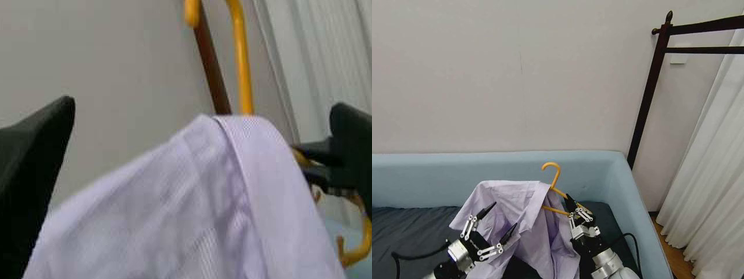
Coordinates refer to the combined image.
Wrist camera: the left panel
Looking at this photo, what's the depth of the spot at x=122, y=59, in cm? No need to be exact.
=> About 91 centimeters
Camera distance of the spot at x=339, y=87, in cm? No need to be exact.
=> About 128 centimeters
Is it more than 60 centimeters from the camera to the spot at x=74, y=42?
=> Yep
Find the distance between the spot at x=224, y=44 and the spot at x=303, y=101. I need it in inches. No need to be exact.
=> About 16 inches
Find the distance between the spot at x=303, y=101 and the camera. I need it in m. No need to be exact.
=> About 1.39 meters
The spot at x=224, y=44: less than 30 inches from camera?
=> Nope
